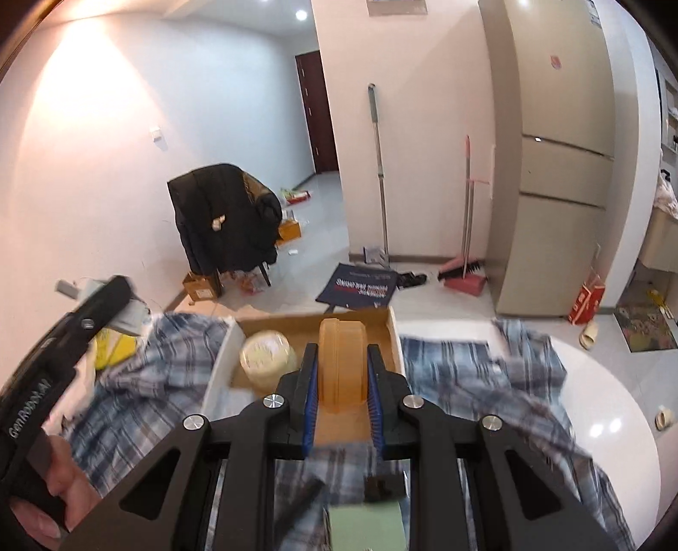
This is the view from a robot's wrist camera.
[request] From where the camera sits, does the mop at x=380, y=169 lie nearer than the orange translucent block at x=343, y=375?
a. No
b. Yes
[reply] a.
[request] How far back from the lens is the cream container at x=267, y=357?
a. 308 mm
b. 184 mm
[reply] a.
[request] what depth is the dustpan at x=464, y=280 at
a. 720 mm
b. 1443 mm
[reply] b.
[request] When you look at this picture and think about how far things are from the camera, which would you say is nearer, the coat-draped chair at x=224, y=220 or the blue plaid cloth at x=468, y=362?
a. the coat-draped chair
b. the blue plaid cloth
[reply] b.
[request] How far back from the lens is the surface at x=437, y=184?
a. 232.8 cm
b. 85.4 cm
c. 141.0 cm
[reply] c.
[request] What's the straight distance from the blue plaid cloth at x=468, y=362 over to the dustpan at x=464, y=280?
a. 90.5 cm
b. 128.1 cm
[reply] b.
